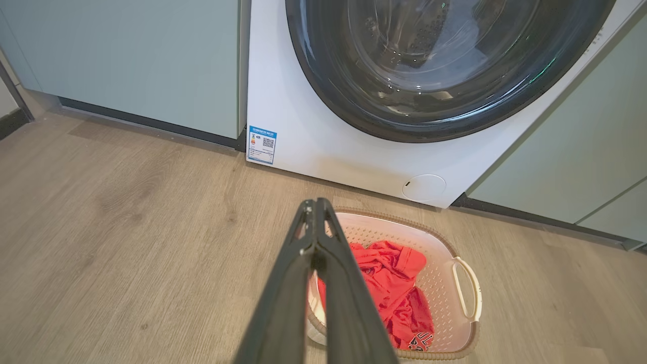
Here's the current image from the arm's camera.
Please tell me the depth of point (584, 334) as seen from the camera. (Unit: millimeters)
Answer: Somewhere near 591 mm.
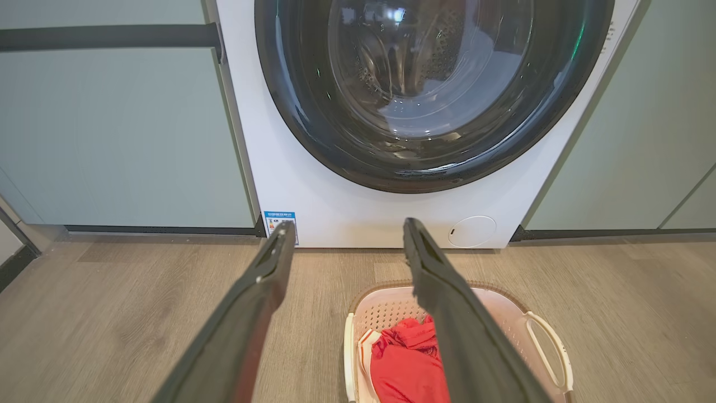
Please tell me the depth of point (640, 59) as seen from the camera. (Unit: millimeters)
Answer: Somewhere near 437 mm.
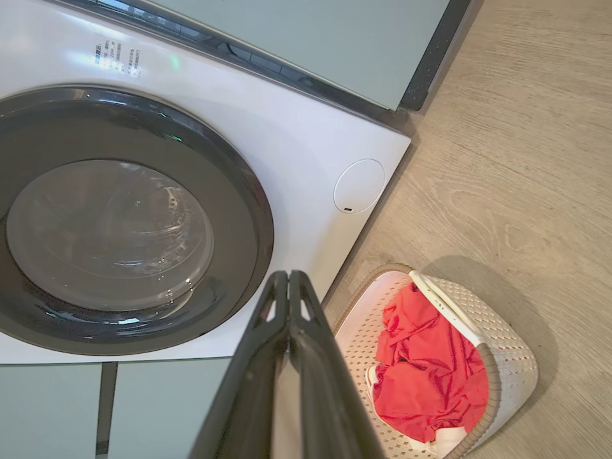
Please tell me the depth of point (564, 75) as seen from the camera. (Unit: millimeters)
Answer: Somewhere near 424 mm.
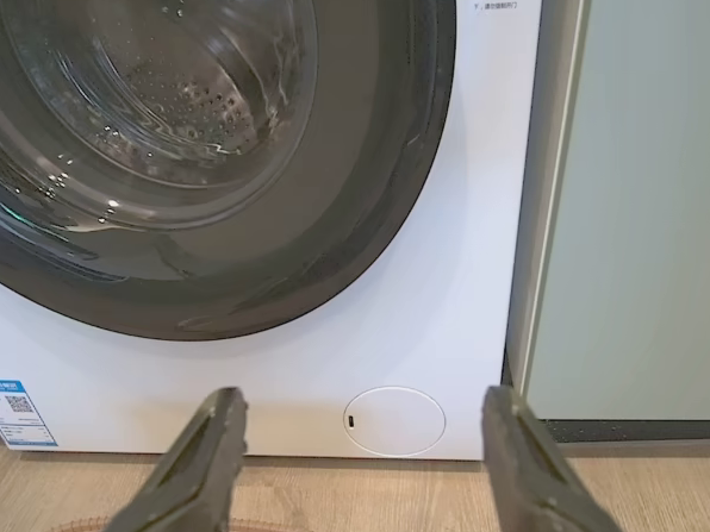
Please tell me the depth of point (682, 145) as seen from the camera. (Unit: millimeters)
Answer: Somewhere near 478 mm.
